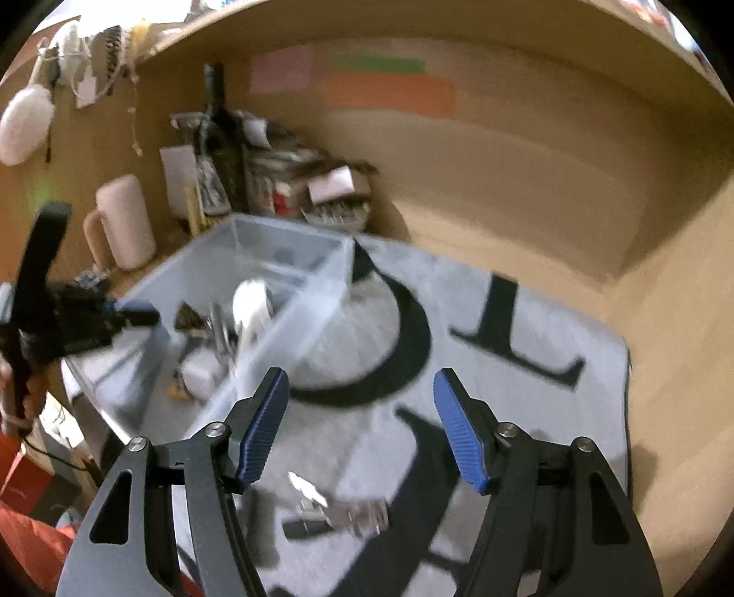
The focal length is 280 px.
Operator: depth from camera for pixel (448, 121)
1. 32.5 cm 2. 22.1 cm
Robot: 1
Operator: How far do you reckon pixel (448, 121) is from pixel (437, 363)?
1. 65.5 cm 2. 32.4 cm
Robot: 2
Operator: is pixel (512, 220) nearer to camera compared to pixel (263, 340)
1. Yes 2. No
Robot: 2
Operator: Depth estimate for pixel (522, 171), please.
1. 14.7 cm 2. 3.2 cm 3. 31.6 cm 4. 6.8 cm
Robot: 3
